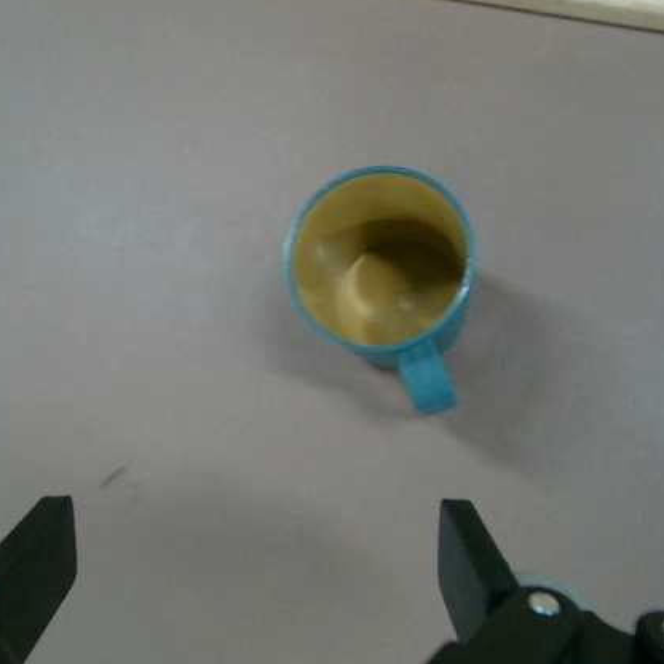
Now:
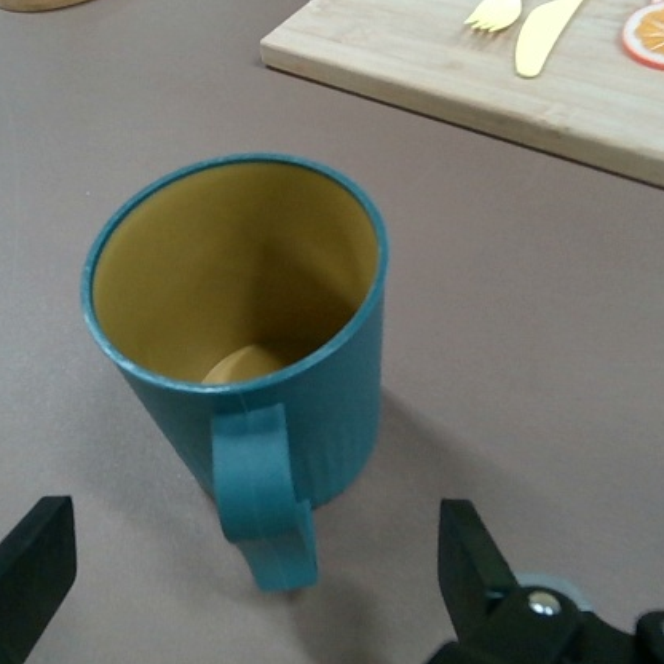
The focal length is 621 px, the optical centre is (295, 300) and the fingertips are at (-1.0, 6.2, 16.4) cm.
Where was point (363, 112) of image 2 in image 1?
[386, 6]
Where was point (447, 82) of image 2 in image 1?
out of view
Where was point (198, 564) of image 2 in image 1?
[377, 403]
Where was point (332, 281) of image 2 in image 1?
[417, 214]
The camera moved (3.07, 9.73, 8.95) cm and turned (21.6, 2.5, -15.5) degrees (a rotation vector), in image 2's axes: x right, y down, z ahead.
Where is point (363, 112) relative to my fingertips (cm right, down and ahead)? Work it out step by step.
In image 1: (386, 6)
Lens distortion: small
With the camera's turn undone = (386, 6) rotated by (-21.6, -2.5, 15.5) degrees = (390, 285)
Parallax in y = 285 − 112 = 173 px
Pixels from centre = 285 − 300 = -15 px
Depth = (focal length × move down − pixels from centre × move ahead) / parallax = (621 × 9.73 − (-15) × 8.95) / 173 = (6042.33 − (-134.25)) / 173 = 6176.58 / 173 = 35.7 cm
Right of the camera = (x − centre x) × depth / focal length = (363 − 295) × 35.7 / 621 = 3.9 cm
Down from the camera = (y − centre y) × depth / focal length = (112 − 300) × 35.7 / 621 = -10.8 cm
Offset = (right, down, depth) − fingertips = (3.9, -10.8, 35.7) − (-1.0, 6.2, 16.4) = (4.9, -17.0, 19.3) cm
Would the fingertips close on that exact spot? no
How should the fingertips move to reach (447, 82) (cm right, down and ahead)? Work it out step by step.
In image 1: out of view, so can't triangulate
Estimated depth ≈ 33.9 cm
Right of the camera = (x − centre x) × depth / focal length = (447 − 295) × 33.9 / 621 = 8.3 cm
Down from the camera = (y − centre y) × depth / focal length = (82 − 300) × 33.9 / 621 = -11.9 cm
Offset = (right, down, depth) − fingertips = (8.3, -11.9, 33.9) − (-1.0, 6.2, 16.4) = (9.3, -18.1, 17.5) cm
Would the fingertips close on that exact spot? no
